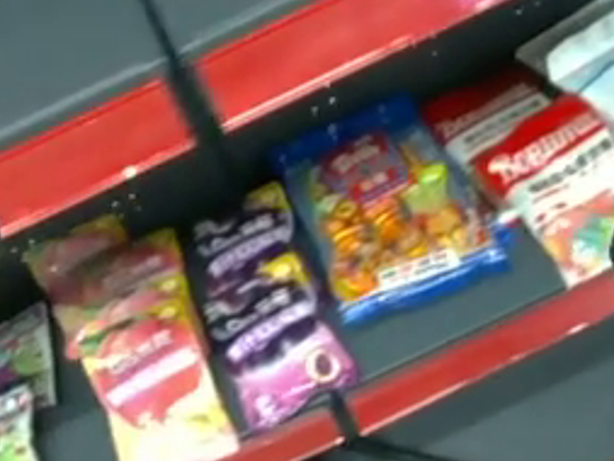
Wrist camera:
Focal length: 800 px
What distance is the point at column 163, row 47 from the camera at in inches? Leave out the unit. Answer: 16.6
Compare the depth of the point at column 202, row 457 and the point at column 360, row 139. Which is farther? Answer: point at column 360, row 139
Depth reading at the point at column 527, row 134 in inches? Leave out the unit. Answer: 31.8
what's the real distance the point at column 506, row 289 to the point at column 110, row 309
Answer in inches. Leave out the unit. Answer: 15.4
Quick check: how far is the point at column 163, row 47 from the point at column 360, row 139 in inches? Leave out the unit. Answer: 17.9
